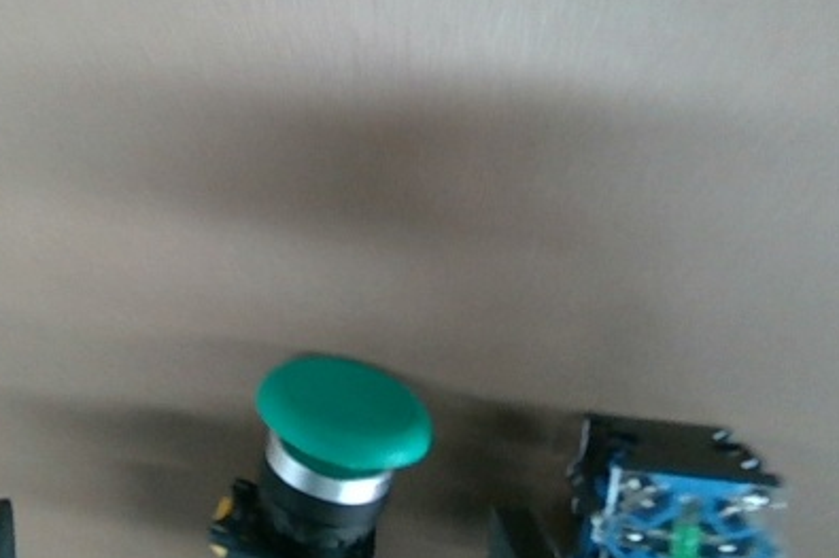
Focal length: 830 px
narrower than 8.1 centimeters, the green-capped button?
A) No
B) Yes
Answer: B
